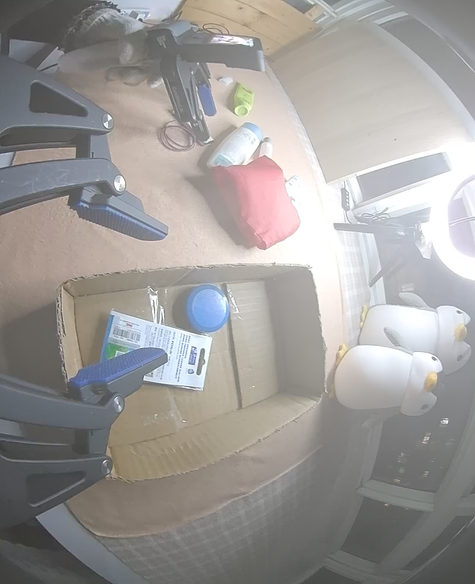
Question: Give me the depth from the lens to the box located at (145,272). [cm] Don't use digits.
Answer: Sixteen centimetres

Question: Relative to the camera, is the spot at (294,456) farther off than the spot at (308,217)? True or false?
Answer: False

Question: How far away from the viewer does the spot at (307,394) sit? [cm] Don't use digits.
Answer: Twenty-five centimetres

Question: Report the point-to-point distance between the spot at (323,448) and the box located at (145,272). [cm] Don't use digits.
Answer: Forty-five centimetres

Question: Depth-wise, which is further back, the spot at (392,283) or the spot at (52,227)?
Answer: The spot at (392,283)

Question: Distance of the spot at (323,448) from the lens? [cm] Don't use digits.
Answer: Thirty-four centimetres

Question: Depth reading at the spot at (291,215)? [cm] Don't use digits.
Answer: Twenty-eight centimetres

